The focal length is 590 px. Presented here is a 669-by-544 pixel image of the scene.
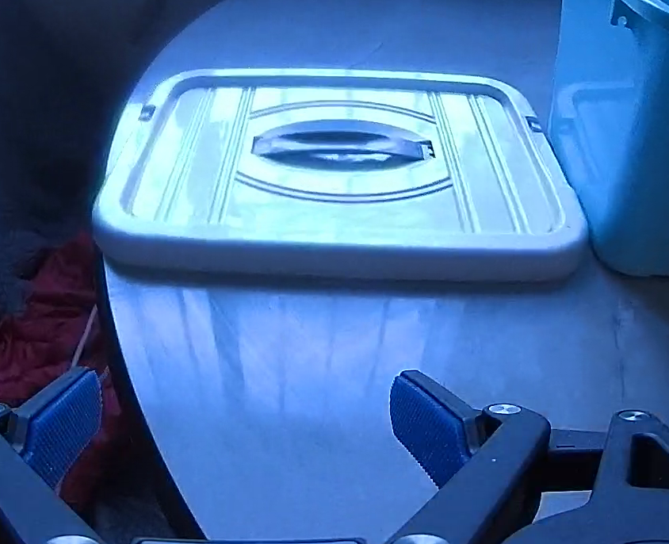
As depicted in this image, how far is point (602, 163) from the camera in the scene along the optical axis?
0.349m

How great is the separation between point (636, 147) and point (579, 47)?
0.106 metres

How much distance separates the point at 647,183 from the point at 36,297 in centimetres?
65.5

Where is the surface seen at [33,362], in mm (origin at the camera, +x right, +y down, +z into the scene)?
(-327, 103, 590)

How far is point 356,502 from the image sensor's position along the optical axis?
10.00 inches

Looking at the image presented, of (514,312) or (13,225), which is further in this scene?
(13,225)

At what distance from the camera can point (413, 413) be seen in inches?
5.22

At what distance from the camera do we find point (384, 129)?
448mm

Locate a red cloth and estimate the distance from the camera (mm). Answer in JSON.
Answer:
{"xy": [18, 346], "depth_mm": 606}

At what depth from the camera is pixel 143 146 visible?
419mm

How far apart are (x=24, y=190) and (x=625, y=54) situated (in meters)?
0.759

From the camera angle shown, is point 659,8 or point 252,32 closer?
point 659,8

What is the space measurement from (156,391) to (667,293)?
32.0cm

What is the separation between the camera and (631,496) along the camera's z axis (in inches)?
2.81

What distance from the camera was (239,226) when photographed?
362 mm

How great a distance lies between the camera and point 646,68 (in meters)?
0.270

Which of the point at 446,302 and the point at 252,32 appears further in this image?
the point at 252,32

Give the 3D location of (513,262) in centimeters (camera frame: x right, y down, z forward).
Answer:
(10.8, -0.4, 34.7)
